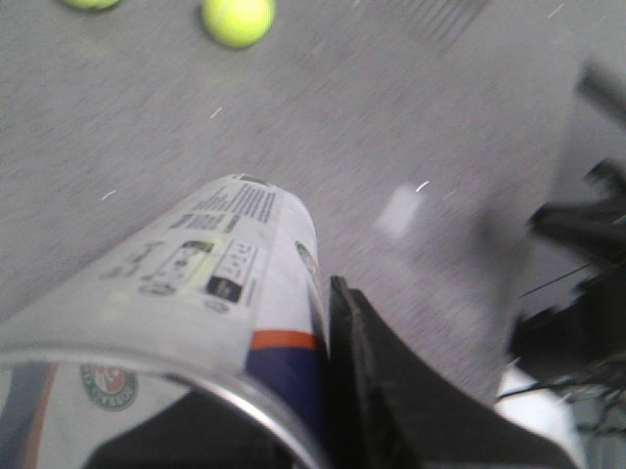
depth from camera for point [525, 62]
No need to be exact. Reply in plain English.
The distance between the camera and point [525, 62] comes out to 65 cm.
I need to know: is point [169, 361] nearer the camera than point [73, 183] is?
Yes.
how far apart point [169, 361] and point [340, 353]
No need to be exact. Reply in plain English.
Point [340, 353] lies at a distance from point [169, 361] of about 4 cm.
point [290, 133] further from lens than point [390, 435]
Yes.
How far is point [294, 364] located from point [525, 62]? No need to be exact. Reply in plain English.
The 3D distance between point [294, 364] and point [525, 62] comes to 67 cm.
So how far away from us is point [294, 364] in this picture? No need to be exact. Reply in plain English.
Point [294, 364] appears at a camera distance of 9 cm.
